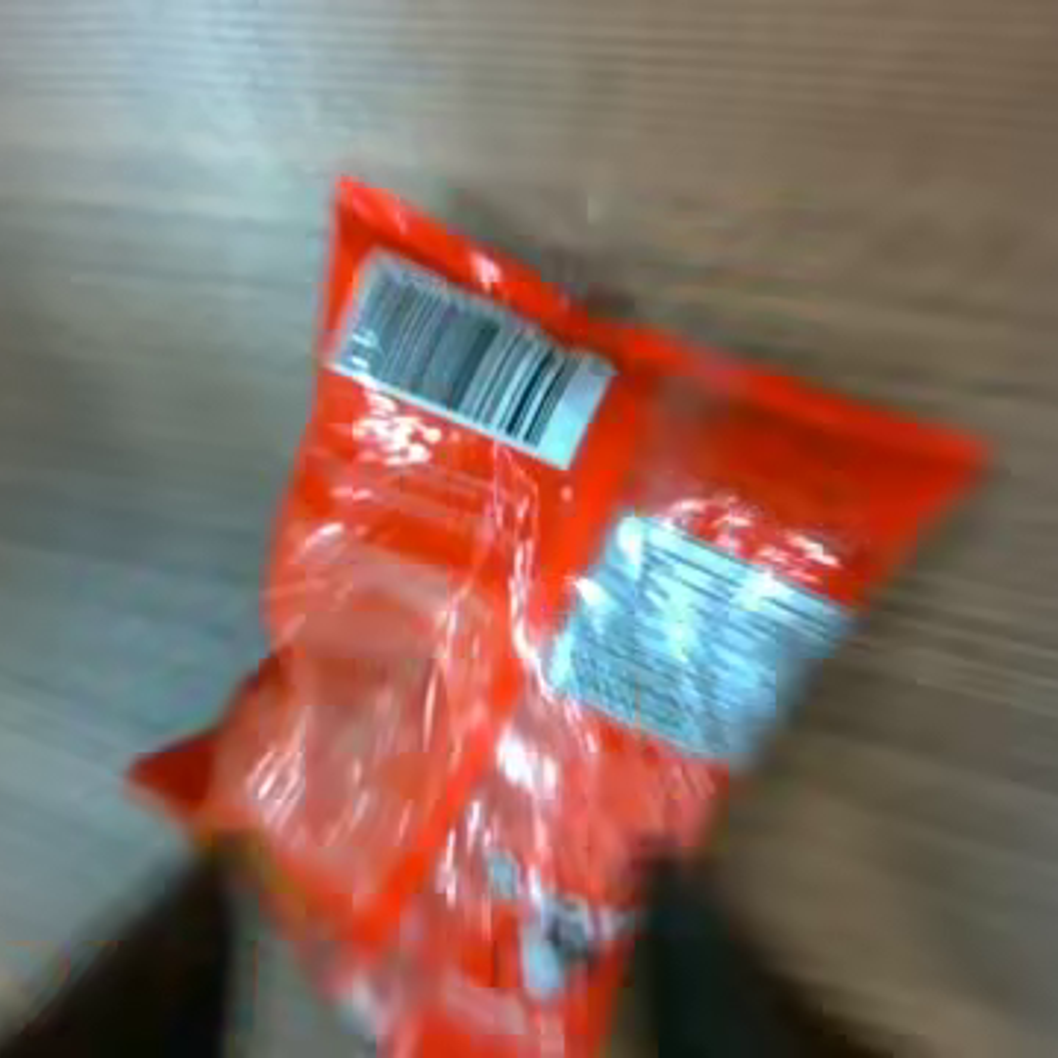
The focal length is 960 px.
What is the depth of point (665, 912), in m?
0.074
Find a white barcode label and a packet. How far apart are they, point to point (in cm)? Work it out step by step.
White barcode label: at (436, 348), depth ≈ 14.7 cm
Packet: at (601, 524), depth ≈ 14.4 cm
Difference in the image plane ≈ 3.7 cm
Depth difference = 14.7 − 14.4 = 0.3 cm
Straight-line distance = √(difference in the image plane² + depth difference²) = √(3.7² + 0.3²) = 3.7 cm
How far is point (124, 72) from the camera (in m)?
0.193
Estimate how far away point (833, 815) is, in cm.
17.8
